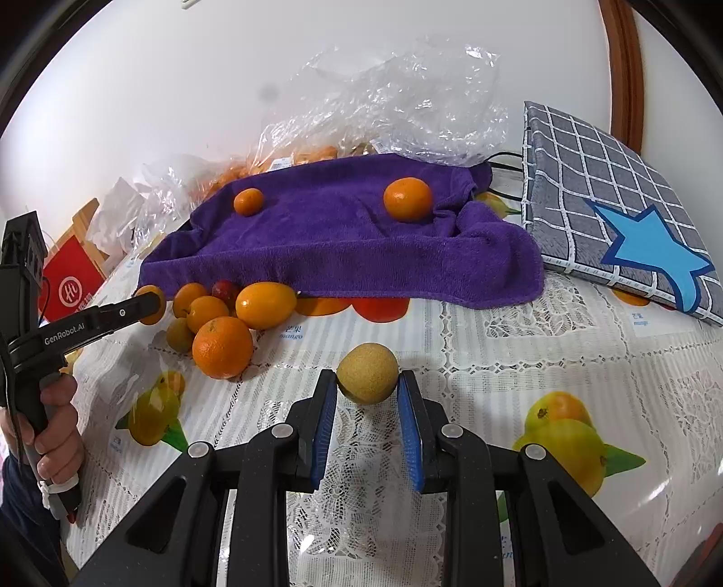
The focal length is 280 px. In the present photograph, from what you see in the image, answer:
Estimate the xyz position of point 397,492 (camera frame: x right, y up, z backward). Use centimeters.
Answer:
(1.3, -8.0, -10.0)

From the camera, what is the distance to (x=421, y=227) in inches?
8.96

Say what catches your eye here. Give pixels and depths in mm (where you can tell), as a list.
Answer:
- tablecloth [520, 343]: 142 mm
- red box [72, 289]
- blue star [610, 217]
- round yellow-brown fruit [367, 370]: 110 mm

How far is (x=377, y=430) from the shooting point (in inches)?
4.91

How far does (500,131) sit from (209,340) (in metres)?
0.348

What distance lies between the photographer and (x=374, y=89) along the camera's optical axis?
33.0cm

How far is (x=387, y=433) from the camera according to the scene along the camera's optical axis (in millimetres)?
123

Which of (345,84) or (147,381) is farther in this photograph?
(345,84)

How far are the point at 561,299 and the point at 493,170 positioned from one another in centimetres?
23.7

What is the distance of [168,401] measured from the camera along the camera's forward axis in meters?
0.149

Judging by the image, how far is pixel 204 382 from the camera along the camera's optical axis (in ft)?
0.525

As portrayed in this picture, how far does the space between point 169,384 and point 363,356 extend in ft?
0.508

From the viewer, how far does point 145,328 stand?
0.211m

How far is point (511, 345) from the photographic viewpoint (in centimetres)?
14.3

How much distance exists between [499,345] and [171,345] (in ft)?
0.752

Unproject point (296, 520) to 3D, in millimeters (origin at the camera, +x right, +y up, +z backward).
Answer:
(-31, -95, -94)

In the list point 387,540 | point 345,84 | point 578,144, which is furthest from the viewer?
point 345,84

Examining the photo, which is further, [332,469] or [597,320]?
[597,320]
